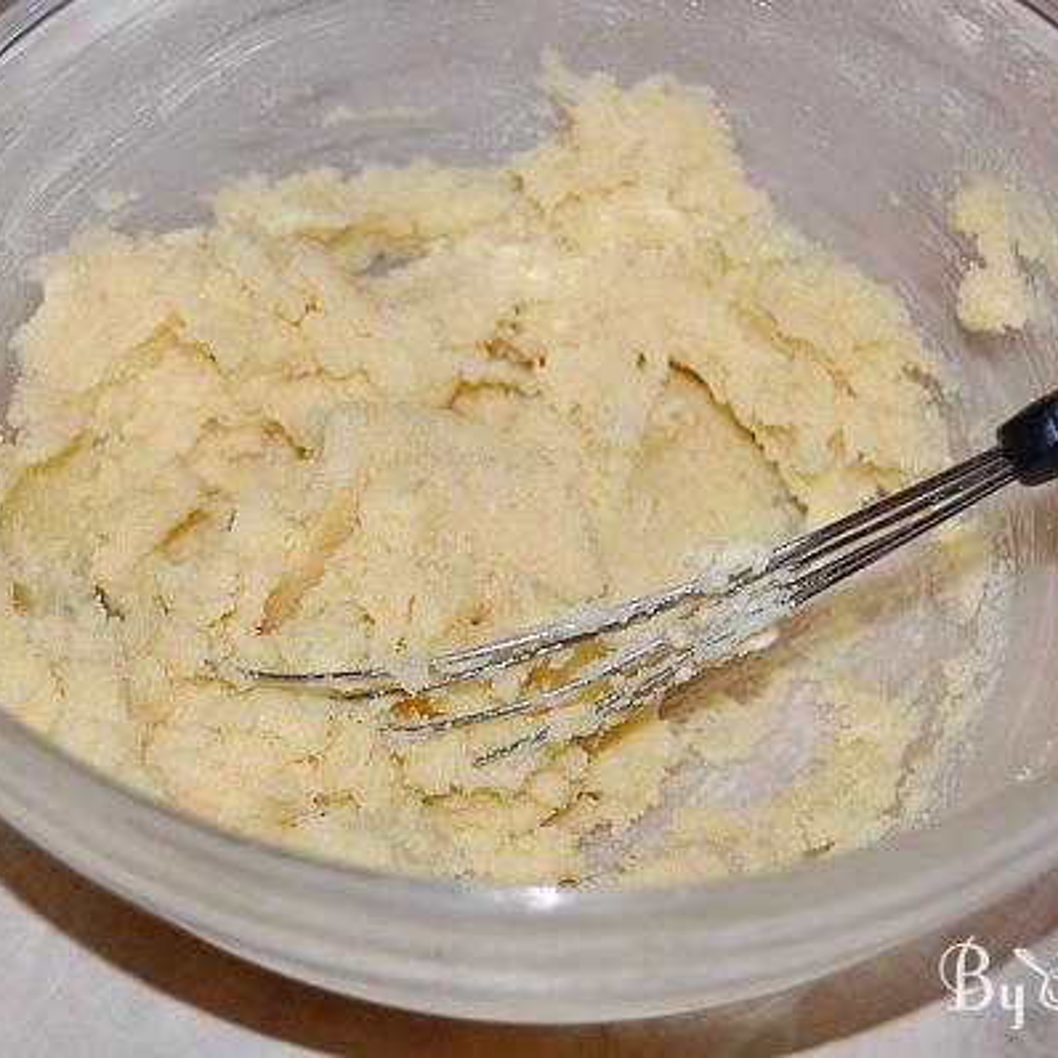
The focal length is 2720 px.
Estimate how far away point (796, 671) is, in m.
0.47
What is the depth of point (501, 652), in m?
0.44
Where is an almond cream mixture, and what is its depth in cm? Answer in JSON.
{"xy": [439, 495], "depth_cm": 45.7}
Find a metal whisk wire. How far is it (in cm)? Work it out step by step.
Position in the image: (676, 615)
Opposite edges: (245, 679), (1011, 477)
Size in the image = √((1011 - 245)² + (679 - 477)²) = 792 px
Real size ≈ 12.8 cm
Depth = focal length · real size / size in the image = 2720 · 12.8 / 792 = 44.0 cm
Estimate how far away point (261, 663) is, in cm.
44.5
